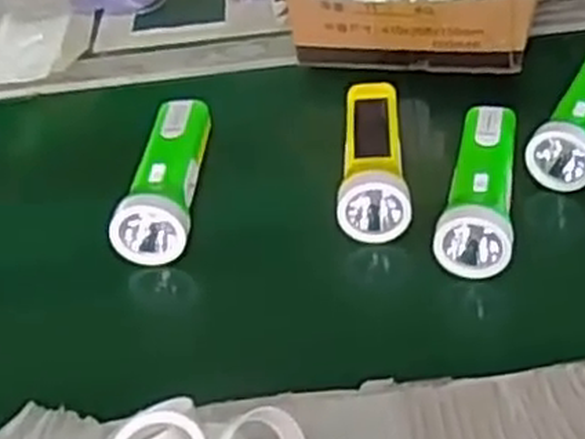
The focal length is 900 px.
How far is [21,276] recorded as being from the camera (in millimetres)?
1000

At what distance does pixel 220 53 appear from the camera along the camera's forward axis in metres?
0.814

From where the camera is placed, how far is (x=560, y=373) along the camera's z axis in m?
0.529

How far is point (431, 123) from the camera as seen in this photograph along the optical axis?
77.7 cm

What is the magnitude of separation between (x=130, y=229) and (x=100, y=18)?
307 millimetres

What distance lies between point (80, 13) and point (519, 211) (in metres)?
0.458

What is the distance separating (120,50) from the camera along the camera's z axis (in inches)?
32.63

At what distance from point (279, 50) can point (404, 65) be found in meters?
0.117

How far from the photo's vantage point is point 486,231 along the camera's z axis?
0.589 meters

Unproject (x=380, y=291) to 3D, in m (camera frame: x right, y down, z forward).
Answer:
(0.066, 0.054, 0.671)

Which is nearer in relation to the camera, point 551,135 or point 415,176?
point 551,135

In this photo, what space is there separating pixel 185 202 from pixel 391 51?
0.710ft

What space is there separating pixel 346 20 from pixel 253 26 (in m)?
0.149

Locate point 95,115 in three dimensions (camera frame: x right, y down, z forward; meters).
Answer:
(-0.231, -0.125, 1.096)

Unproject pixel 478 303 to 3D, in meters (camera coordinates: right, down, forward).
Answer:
(0.132, 0.060, 0.634)

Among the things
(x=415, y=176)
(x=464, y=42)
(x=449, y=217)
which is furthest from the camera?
(x=415, y=176)

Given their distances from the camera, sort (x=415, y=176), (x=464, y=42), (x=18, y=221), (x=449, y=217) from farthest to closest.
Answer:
(x=18, y=221) → (x=415, y=176) → (x=464, y=42) → (x=449, y=217)

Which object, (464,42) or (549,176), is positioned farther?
(464,42)

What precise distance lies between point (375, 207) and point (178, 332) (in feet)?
0.559

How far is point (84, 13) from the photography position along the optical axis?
86.7cm

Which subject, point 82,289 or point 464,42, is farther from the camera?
point 82,289

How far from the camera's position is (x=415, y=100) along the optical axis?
0.775 meters

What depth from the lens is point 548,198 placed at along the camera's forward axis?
673 mm
